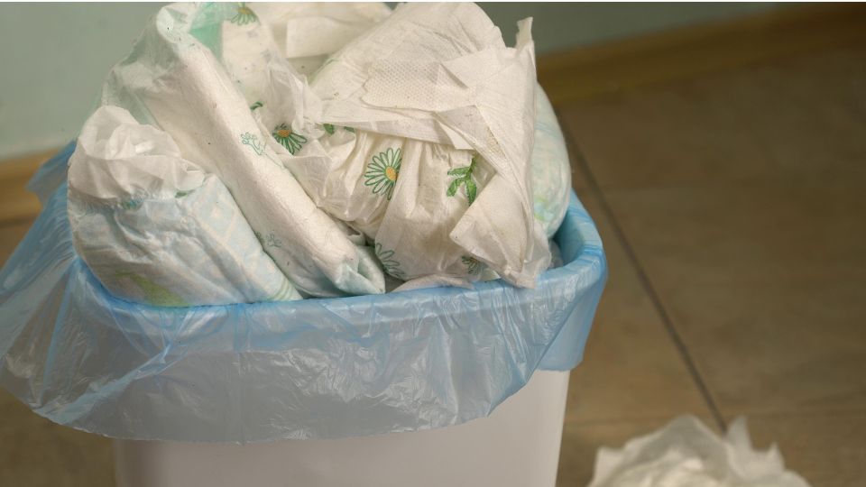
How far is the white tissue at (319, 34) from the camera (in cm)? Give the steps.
Edges: (251, 8), (390, 7)
Actual span ≈ 7.2 cm
Span in the image = √((390 − 251)² + (8 − 7)²) = 139 px
Focal length ≈ 1910 px
Depth = focal length × actual span ÷ span in the image = 1910 × 7.2 ÷ 139 = 98.9 cm
